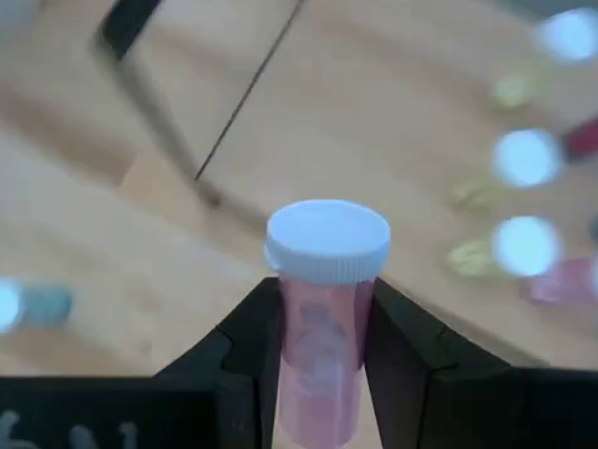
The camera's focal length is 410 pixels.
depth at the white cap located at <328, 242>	0.09 m
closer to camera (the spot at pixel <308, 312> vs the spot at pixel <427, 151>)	the spot at pixel <308, 312>
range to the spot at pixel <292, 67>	0.25 m
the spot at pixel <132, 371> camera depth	0.26 m
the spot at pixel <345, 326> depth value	0.09 m
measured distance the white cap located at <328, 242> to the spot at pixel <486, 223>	0.18 m
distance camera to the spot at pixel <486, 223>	0.24 m
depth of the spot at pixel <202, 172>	0.28 m
